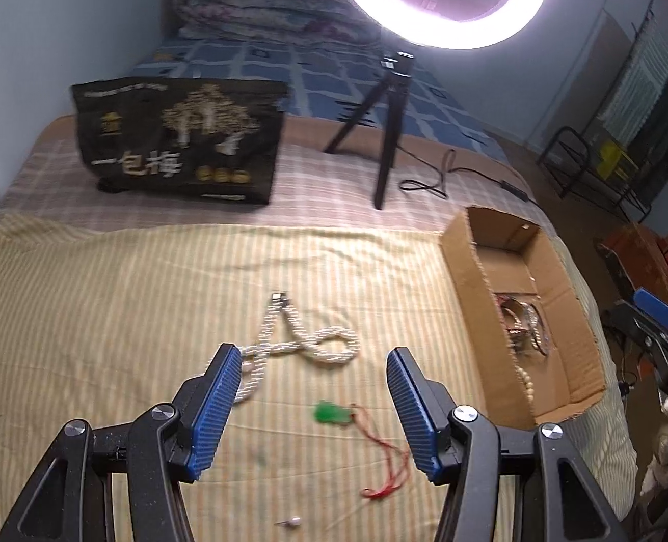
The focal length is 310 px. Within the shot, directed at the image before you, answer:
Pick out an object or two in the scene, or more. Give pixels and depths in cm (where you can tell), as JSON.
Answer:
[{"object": "green pendant", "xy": [330, 412], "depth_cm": 23.7}, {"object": "small pearl earring", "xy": [293, 521], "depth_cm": 17.6}, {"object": "cable", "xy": [442, 172]}, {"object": "black tripod", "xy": [392, 123], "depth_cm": 35.4}, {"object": "red cord", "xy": [389, 488]}, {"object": "black snack bag", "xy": [181, 142], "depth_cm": 27.5}]

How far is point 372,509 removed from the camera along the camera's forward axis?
0.196 metres

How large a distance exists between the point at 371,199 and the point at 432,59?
1.508 metres

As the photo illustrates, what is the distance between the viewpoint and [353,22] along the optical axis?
810 millimetres

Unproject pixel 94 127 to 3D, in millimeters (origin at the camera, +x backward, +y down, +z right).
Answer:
(-236, -155, -252)

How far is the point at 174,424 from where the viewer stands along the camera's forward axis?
0.221 feet

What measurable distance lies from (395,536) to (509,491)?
0.435 feet

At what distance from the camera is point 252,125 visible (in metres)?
0.275

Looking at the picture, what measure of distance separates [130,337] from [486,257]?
0.425 meters

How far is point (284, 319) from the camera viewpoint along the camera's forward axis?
0.276 m

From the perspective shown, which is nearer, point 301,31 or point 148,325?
point 148,325

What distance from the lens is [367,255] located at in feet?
1.123

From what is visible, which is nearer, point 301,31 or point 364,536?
point 364,536

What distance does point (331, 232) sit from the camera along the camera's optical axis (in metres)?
0.342

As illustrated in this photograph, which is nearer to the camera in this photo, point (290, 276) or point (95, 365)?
point (95, 365)

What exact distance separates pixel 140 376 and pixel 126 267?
0.359ft

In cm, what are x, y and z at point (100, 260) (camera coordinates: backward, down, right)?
(-24.7, -1.0, -22.8)

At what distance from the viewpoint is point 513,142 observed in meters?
1.809
